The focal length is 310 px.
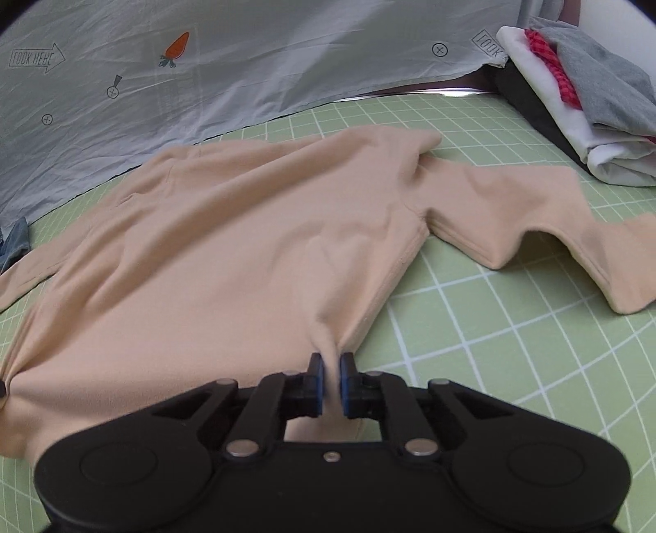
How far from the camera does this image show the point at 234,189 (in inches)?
9.13

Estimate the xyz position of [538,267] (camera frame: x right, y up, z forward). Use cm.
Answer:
(16.3, 1.1, 20.3)

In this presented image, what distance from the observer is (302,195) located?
23.8 centimetres

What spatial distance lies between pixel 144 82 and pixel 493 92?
65.3 centimetres

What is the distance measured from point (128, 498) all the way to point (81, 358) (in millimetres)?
181

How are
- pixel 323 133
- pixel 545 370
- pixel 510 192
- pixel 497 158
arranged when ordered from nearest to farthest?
pixel 545 370 < pixel 510 192 < pixel 497 158 < pixel 323 133

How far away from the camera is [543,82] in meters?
0.296

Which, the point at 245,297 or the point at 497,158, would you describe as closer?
the point at 245,297

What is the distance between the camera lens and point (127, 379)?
143mm

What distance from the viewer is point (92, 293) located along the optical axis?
0.187 meters

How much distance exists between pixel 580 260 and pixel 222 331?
0.226 m

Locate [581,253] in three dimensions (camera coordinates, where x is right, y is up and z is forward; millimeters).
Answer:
(157, 18, 145)

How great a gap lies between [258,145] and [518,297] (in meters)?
0.284

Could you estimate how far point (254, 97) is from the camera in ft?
1.424

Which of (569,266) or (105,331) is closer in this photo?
(105,331)

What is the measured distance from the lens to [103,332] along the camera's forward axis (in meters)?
0.167

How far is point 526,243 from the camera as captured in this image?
0.219m

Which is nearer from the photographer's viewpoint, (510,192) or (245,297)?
(245,297)

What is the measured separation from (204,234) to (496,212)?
0.238m

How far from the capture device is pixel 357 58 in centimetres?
40.5

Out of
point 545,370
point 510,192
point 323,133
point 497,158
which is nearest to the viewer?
point 545,370

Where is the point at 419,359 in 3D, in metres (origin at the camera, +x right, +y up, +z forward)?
(0.051, -0.046, 0.172)

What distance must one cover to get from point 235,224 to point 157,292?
0.080 meters
